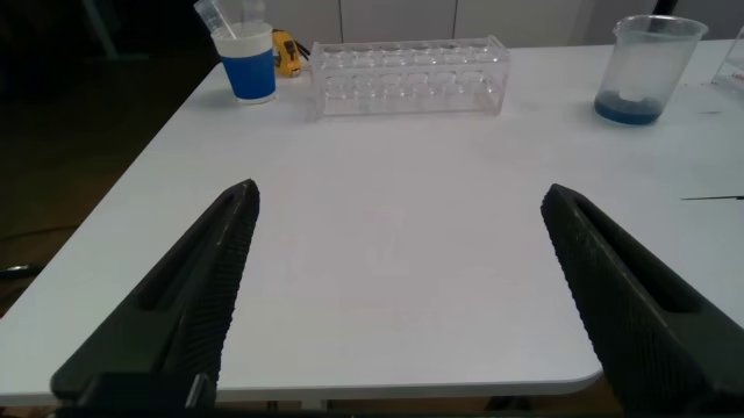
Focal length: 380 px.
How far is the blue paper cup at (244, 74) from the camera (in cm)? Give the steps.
Physical span ≈ 9.8 cm
Endpoints: (241, 25), (246, 102)
Span in pixels = √((246 - 241)² + (102 - 25)²) = 77 px
Distance from the camera = focal length · physical span / span in pixels = 380 · 9.8 / 77 = 48.4 cm
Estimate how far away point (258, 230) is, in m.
0.330
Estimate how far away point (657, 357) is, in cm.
6.7
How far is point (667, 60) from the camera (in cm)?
39.1
